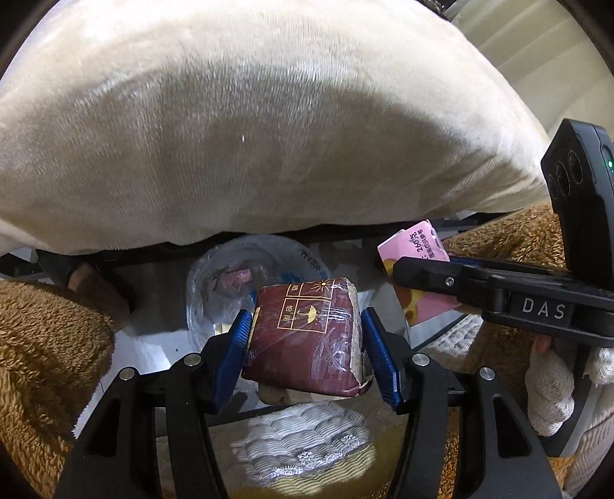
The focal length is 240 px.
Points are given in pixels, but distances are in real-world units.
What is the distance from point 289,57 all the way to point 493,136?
0.638 feet

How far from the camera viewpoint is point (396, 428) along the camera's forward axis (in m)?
0.233

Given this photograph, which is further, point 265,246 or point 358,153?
point 265,246

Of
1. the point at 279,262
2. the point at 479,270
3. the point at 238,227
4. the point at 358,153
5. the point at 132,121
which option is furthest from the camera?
the point at 279,262

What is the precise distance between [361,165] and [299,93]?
0.230 ft

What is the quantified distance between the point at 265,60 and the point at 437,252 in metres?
0.138

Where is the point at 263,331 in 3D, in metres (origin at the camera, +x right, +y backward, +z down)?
(-0.020, -0.102, 0.034)

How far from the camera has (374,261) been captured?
62.0 centimetres

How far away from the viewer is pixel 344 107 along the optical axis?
0.094m

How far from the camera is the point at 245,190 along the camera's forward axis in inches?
5.37

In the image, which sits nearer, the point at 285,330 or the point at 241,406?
the point at 285,330

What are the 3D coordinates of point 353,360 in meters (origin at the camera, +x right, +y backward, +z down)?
(0.018, -0.088, 0.042)

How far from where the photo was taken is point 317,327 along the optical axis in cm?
9.8

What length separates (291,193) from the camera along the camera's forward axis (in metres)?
0.154

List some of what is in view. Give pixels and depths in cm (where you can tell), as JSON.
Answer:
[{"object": "cream-blanketed bed", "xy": [269, 134], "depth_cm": 9.8}, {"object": "clear plastic trash bag", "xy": [215, 284]}, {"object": "maroon cellophane-wrapped packet", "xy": [307, 338], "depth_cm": 9.5}]

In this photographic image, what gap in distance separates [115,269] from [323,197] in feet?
1.510

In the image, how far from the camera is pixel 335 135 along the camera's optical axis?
0.359ft

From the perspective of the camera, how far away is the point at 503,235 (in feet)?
0.758
